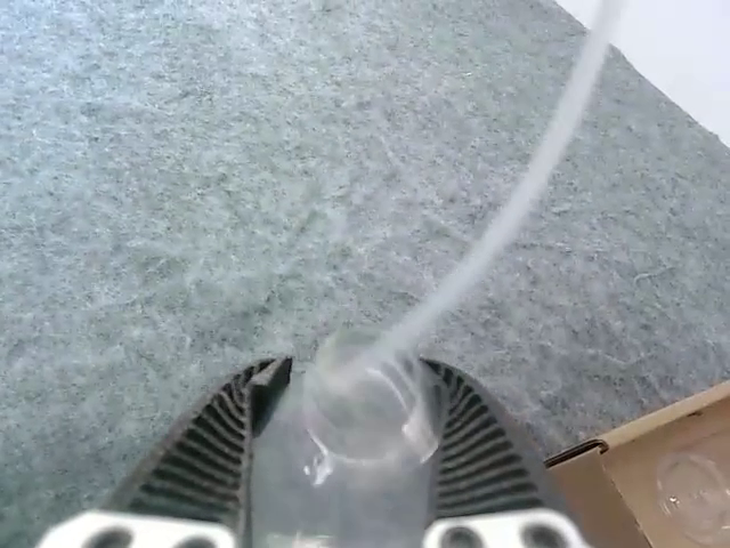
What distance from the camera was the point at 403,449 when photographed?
12.5 centimetres

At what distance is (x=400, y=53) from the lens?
1.219 feet

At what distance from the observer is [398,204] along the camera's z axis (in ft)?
0.950

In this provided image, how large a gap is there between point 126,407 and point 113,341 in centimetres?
2.9

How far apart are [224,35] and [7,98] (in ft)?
0.436

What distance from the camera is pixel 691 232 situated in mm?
330

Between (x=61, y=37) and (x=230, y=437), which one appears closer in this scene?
(x=230, y=437)

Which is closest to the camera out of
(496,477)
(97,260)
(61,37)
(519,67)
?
(496,477)

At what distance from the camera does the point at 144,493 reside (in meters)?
0.080

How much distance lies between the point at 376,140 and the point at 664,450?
22.3cm

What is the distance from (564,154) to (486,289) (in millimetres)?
136

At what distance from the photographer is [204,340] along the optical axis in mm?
223

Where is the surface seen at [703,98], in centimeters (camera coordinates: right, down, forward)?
(25.3, -13.6, 39.7)

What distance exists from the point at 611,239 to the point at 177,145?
256 mm

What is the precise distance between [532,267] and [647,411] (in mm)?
90

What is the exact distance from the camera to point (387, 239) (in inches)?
10.79

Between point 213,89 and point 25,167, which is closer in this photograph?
point 25,167

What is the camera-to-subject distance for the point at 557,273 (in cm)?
28.7

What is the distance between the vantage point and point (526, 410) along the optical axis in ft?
0.775

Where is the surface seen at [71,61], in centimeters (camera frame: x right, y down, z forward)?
(-17.6, -12.4, 29.8)

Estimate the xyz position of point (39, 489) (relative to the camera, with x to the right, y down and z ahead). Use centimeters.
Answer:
(-11.9, 7.5, 18.1)

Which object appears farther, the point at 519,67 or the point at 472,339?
the point at 519,67

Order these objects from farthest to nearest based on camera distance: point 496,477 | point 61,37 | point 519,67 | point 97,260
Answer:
1. point 519,67
2. point 61,37
3. point 97,260
4. point 496,477
